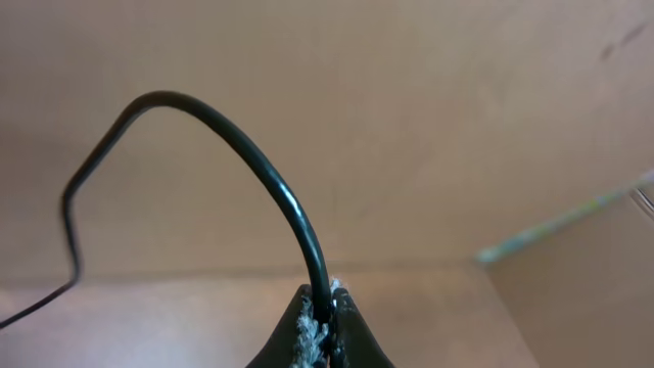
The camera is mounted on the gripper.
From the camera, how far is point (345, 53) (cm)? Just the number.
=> 24.7
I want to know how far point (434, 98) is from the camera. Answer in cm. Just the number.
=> 32.2
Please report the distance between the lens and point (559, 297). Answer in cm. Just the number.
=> 92.7
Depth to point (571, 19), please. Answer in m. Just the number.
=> 0.291
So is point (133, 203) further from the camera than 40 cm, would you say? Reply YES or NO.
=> NO
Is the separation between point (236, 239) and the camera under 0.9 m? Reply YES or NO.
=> YES
